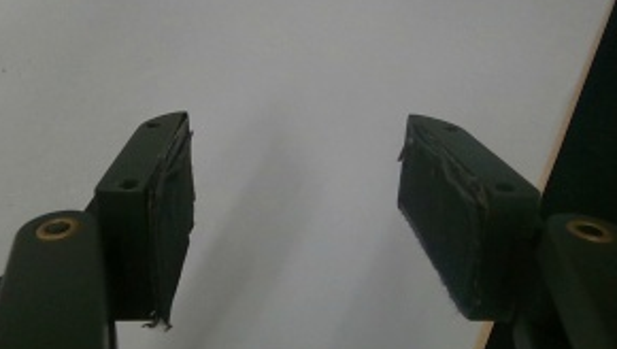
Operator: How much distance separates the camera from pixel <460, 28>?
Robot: 19.2 centimetres
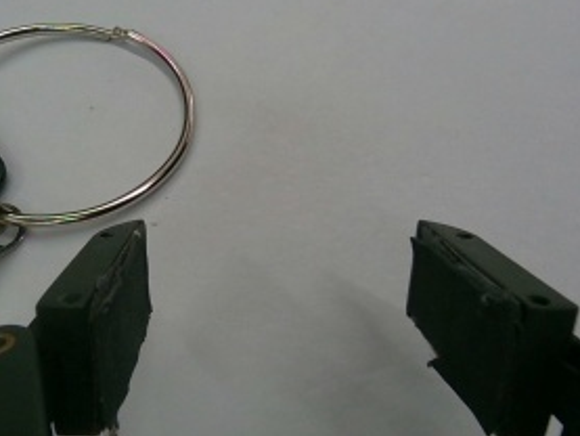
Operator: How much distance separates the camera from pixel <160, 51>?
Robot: 15.9 centimetres
